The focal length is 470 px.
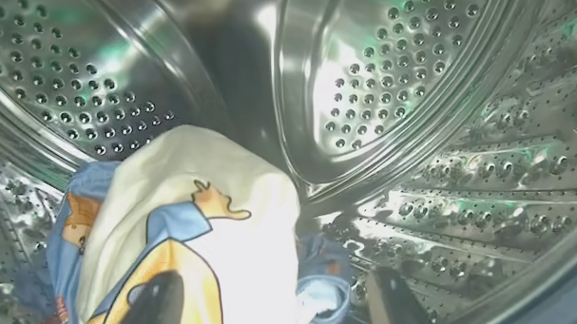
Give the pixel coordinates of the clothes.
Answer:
(193, 249)

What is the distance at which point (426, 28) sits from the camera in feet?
1.32

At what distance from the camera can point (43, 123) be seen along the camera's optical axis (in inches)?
15.20

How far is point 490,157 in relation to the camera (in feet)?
1.21

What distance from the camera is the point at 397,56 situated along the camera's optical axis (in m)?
0.41

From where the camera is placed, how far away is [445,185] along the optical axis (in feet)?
1.29

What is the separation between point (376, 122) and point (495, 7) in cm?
13.5

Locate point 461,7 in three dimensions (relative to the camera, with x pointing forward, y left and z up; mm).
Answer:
(396, -142, 127)

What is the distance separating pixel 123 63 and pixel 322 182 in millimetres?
209

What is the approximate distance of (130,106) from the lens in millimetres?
406

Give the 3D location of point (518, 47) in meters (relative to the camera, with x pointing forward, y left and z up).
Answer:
(0.375, -0.180, 0.090)

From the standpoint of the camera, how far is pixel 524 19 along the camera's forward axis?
1.212 ft

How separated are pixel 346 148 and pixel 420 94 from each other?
0.274 feet

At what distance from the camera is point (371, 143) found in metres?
0.45
